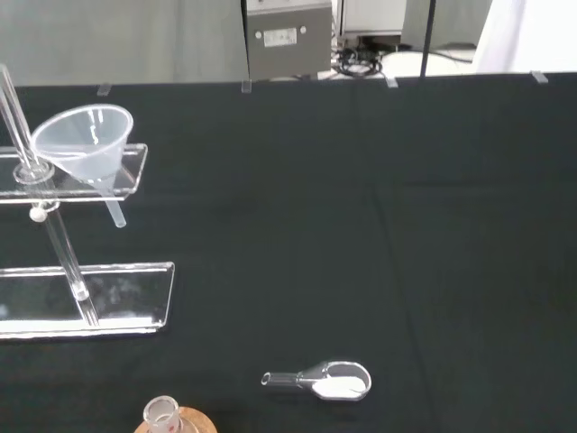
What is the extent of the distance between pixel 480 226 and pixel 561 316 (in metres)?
0.156

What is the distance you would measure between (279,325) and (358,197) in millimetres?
249

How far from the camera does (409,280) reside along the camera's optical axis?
0.654 metres

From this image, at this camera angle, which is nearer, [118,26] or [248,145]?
[248,145]

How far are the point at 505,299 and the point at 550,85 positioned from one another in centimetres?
56.8

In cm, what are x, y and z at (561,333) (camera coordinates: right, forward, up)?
(29.1, 59.9, -12.5)

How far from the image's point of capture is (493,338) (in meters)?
0.592

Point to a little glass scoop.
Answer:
(323, 381)

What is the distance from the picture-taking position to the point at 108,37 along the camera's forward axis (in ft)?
5.551

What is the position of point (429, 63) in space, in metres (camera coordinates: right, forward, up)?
(0.512, 2.053, 0.571)

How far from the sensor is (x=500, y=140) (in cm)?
88.5

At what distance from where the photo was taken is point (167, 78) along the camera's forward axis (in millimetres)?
1793

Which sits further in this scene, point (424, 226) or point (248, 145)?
point (248, 145)

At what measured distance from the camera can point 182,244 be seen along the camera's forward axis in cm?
70.0

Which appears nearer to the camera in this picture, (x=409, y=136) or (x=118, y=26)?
(x=409, y=136)

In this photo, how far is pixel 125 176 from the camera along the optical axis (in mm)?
503

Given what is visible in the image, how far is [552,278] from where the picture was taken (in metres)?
0.660

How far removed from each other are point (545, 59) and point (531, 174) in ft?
2.607
